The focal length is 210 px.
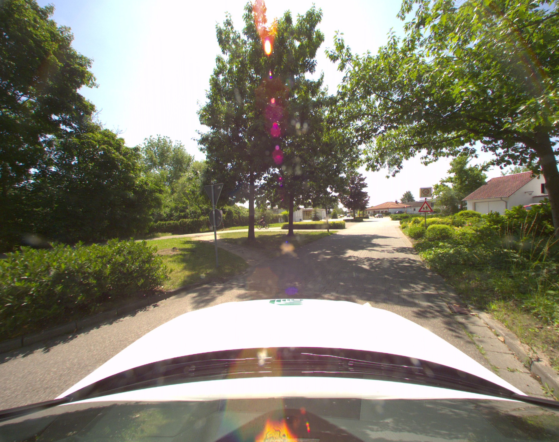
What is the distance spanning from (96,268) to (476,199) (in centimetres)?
3345

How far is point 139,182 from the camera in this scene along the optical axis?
16204mm

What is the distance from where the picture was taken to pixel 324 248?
1020 centimetres

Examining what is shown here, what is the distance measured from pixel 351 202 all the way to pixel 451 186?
15.9 metres

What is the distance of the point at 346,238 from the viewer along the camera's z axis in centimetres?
1342

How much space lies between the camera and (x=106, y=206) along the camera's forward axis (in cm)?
1603

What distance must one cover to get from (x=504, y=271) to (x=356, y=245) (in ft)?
21.4

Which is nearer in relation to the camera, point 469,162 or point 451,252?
point 451,252

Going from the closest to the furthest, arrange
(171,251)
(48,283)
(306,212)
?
(48,283), (171,251), (306,212)

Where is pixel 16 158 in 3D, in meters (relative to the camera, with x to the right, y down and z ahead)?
(-14.93, -3.38, 11.71)

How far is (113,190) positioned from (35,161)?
459 centimetres

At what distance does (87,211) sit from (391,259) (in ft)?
59.1

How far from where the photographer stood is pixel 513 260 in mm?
4292

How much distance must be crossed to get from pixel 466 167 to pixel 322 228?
82.7 ft

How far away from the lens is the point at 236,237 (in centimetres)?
1577

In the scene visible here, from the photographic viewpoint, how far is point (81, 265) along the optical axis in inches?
131

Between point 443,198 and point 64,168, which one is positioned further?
point 443,198

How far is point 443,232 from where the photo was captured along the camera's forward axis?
412 inches

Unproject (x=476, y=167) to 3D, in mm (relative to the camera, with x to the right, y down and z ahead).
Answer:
(26456, -7024, 28629)

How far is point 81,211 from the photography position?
1323 centimetres

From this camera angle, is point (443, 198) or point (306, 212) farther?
point (306, 212)

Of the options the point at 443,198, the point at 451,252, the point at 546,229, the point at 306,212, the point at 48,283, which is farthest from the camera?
the point at 306,212

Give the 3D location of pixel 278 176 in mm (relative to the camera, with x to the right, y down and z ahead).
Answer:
(-299, -2709, 13196)
